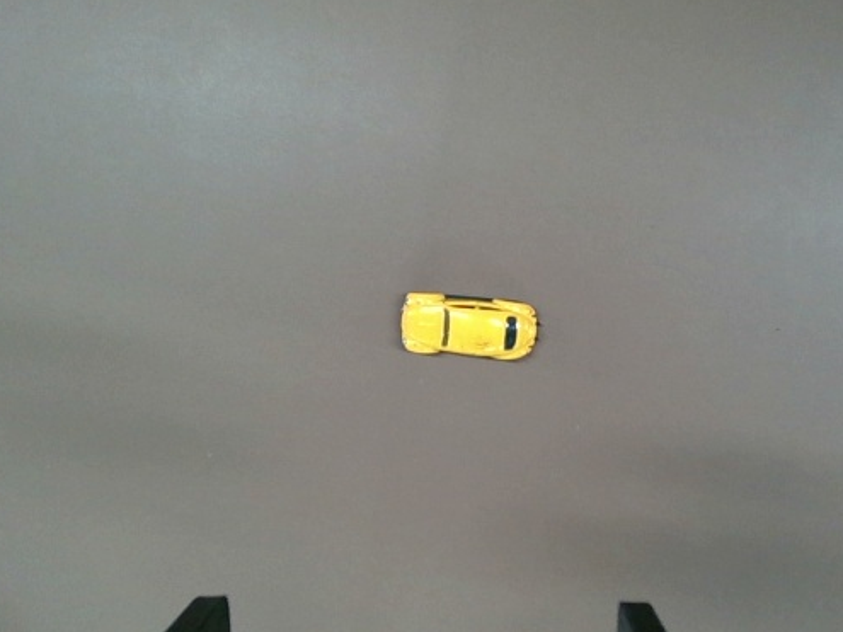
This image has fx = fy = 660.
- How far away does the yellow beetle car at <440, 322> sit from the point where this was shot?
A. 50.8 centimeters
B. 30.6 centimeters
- A
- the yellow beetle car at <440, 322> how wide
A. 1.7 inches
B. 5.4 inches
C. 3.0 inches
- A
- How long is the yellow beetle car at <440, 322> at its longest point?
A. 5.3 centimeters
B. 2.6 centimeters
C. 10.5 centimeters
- C
